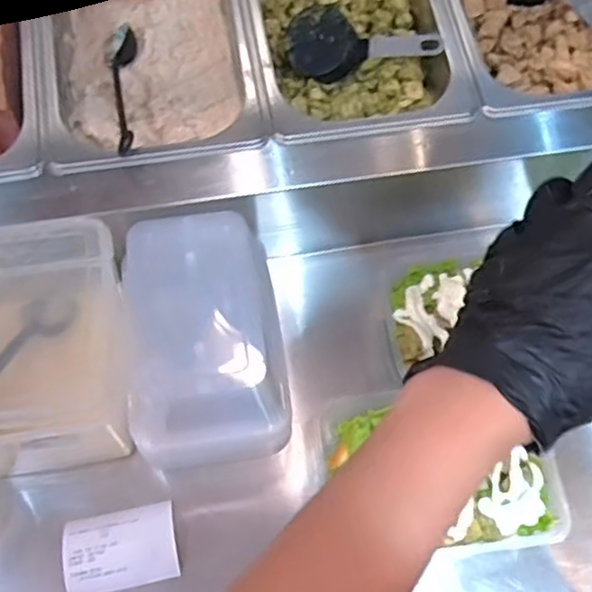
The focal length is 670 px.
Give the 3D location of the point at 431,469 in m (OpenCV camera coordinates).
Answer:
(0.050, 0.064, 0.250)

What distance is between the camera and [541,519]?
46.7cm

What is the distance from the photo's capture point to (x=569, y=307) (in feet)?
0.86

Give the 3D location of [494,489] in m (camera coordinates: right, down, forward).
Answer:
(0.138, 0.135, 0.466)

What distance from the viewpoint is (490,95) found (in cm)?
55.3

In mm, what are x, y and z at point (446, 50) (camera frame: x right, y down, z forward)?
(127, -208, 571)

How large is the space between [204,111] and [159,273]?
180mm

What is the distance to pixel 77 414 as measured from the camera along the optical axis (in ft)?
1.47

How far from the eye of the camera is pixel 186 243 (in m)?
0.49

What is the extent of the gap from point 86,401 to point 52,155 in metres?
0.20

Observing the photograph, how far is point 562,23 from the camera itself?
0.60m

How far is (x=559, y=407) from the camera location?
256 millimetres

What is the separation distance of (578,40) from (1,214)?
0.50 meters

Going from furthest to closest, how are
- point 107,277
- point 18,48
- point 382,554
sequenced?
point 18,48
point 107,277
point 382,554

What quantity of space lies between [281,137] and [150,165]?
4.12 inches

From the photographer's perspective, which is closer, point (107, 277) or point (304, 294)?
point (107, 277)

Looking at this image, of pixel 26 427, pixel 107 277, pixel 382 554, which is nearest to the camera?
pixel 382 554

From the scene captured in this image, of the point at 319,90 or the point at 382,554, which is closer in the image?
the point at 382,554

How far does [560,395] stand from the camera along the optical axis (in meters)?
0.26

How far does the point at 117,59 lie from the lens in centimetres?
62.8

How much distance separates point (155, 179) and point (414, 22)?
27.9 cm

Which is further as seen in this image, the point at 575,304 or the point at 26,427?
the point at 26,427

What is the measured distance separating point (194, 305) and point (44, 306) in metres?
0.16
